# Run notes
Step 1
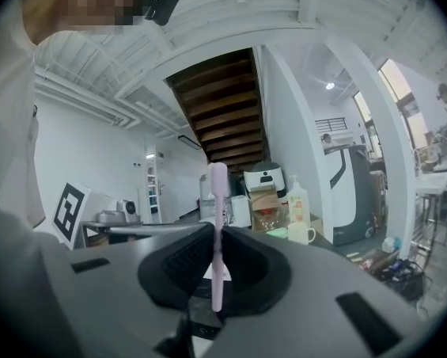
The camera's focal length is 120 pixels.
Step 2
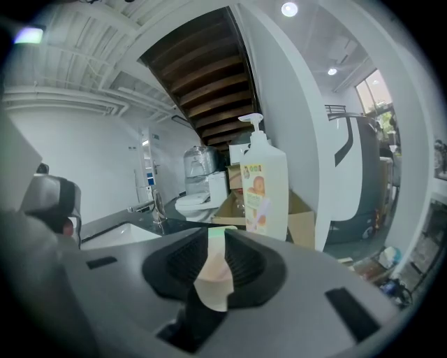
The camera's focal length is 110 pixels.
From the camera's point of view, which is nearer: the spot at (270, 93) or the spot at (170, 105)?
the spot at (270, 93)
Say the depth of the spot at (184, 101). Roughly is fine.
about 1.5 m
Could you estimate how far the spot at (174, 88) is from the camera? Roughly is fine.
about 1.2 m
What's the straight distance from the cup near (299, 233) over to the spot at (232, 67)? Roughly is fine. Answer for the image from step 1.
about 1.9 m
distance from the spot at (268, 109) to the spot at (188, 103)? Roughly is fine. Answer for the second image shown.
about 1.3 m
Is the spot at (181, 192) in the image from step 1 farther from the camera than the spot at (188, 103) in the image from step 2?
yep
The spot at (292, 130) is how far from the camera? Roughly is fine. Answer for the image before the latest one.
about 1.1 m
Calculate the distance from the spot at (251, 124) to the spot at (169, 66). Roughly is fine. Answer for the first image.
about 1.5 m
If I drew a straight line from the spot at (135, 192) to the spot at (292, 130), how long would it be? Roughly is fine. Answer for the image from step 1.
about 2.7 m
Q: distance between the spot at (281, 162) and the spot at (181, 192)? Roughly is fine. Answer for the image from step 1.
about 2.7 m
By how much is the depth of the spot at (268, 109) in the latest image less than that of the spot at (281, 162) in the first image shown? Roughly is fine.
0.6 m
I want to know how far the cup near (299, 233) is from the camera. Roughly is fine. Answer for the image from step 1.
about 0.4 m
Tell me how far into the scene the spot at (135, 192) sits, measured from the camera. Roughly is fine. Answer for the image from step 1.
about 2.0 m
